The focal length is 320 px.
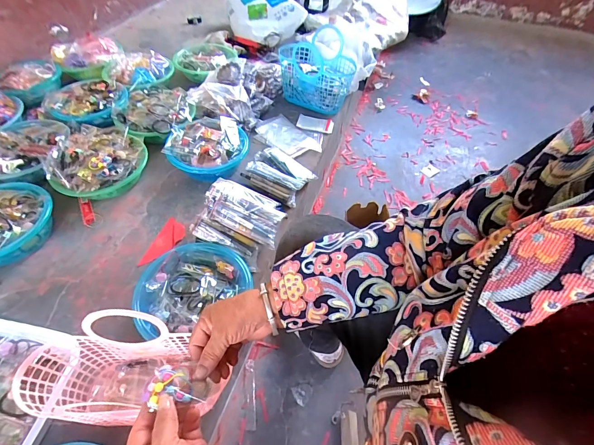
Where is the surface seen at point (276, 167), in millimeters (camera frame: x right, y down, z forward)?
(-58, -156, 896)

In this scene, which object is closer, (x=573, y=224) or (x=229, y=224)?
(x=573, y=224)

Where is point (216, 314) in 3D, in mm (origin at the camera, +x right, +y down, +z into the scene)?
(-95, 109, 372)

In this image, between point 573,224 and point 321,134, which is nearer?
point 573,224

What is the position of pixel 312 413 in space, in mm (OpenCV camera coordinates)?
(35, 442, 731)

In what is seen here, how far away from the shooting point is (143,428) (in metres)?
0.325

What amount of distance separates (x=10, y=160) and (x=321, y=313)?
946 millimetres

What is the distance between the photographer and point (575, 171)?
0.188m

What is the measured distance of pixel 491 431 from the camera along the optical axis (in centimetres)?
14.2

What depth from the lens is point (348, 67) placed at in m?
1.128

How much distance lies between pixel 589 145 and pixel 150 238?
2.669ft

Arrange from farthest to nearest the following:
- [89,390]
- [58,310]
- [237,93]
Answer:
1. [237,93]
2. [58,310]
3. [89,390]

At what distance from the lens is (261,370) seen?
0.786 meters

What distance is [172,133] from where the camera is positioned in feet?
3.027

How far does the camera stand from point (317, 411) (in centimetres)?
73.5

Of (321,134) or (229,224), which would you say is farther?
(321,134)

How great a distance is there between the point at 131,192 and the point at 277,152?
0.429 m

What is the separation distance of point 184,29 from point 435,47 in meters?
1.511

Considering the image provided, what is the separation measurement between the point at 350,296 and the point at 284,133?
2.680 feet

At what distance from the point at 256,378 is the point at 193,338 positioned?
46.5 centimetres

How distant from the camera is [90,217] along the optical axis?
0.813 metres

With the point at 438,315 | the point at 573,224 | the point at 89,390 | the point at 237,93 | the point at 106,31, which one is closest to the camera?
the point at 573,224

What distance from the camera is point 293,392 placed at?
75.3 cm
